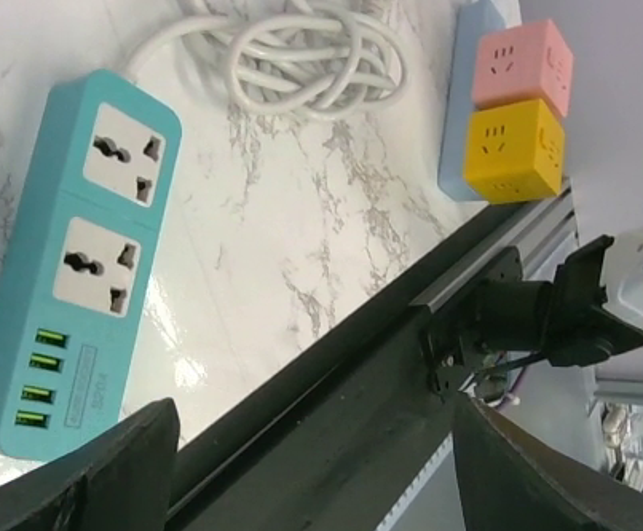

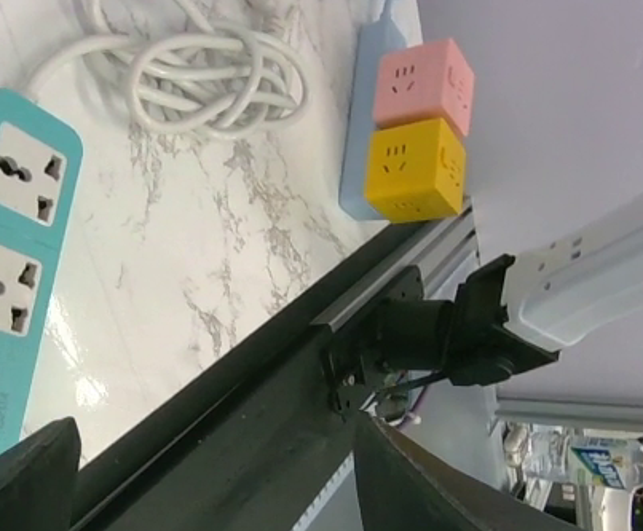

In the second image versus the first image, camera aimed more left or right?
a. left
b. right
b. right

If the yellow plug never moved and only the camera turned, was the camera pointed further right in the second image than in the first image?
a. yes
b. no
a. yes

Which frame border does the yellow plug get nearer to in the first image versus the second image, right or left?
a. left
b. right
b. right

